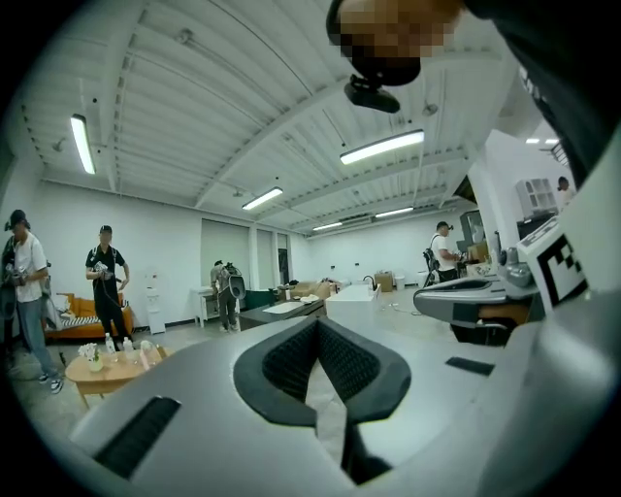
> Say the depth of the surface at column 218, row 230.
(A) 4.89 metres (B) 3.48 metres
B
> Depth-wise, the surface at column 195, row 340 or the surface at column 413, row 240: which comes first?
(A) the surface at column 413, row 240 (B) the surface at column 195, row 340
B
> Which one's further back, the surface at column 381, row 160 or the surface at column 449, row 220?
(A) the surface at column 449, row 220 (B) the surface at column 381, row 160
A
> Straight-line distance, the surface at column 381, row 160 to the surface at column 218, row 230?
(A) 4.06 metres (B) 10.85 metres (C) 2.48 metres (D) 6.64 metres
A
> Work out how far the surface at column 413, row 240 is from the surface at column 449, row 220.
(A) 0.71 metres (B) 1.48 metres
B
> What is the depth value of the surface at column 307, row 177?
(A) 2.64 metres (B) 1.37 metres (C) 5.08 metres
A
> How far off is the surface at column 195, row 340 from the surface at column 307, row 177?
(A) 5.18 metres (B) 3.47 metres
B
